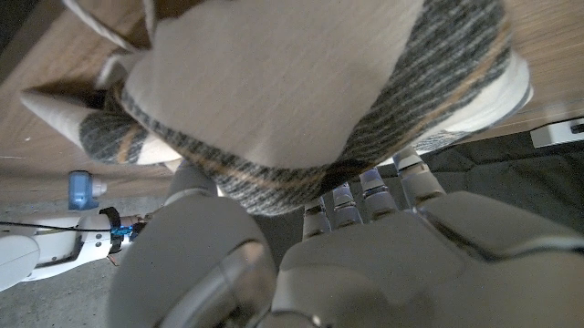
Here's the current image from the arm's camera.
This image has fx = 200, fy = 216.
Query: Looking at this photo, is point (63, 76) or point (238, 114) farther from where the picture was taken?
Result: Point (63, 76)
Query: Point (89, 31) vs point (78, 77), which is nearer the lens?
Result: Point (89, 31)
Query: Depth reading at point (299, 216)? In centimeters, please. Roughly is fine.
Result: 95 cm
Query: Farther one, point (516, 191) or point (122, 29)?
Result: Point (516, 191)
Query: Next, the distance between point (63, 76) and point (238, 114). In centimeters, please. Roughly is fine.
Result: 13 cm
